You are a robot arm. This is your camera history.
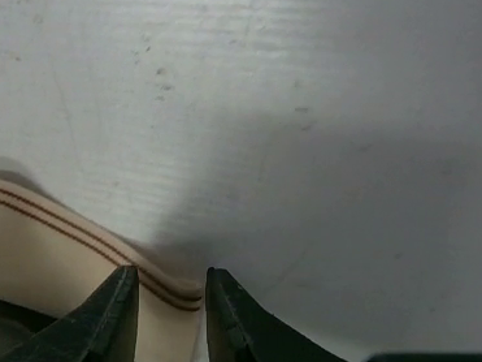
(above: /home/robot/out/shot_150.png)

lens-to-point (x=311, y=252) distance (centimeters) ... 14.5
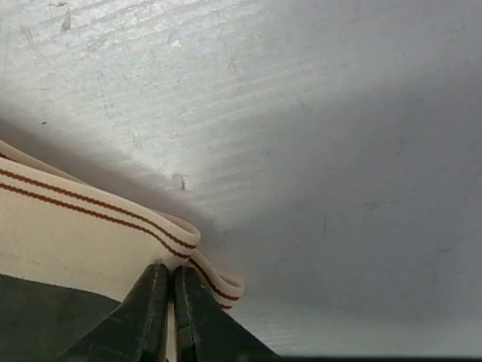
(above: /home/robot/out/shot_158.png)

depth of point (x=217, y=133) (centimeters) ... 13.6
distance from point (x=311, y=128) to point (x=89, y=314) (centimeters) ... 9.6
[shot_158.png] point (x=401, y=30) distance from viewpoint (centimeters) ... 12.3
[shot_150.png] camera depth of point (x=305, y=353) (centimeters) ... 8.3
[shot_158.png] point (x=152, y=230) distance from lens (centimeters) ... 14.3
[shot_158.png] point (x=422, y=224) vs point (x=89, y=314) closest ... point (x=422, y=224)
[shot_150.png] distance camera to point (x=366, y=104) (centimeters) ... 13.0
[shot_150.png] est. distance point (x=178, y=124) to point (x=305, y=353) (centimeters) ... 7.7
